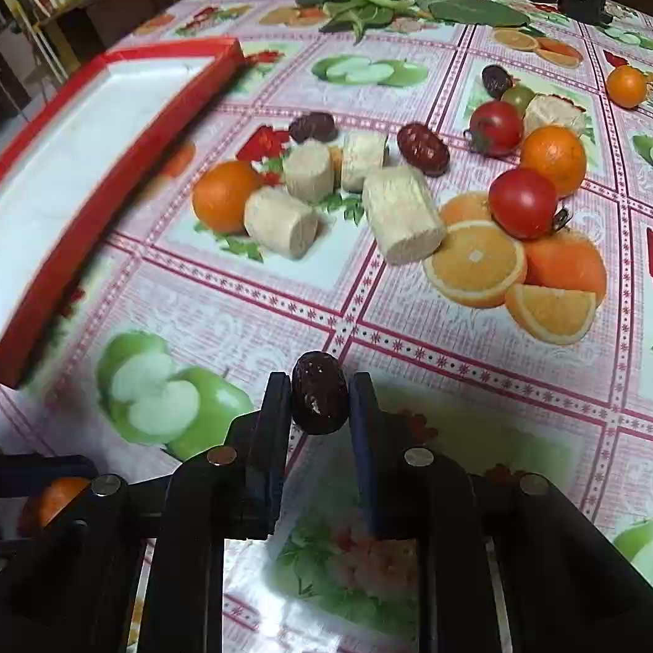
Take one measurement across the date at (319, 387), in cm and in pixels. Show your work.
Actual size ≈ 2.9 cm
Opposite edges: (319, 351), (319, 435)
Size in pixels = 435 - 351 = 84 px
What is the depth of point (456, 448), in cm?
12.2
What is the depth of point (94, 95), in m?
0.321
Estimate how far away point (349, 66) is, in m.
0.248
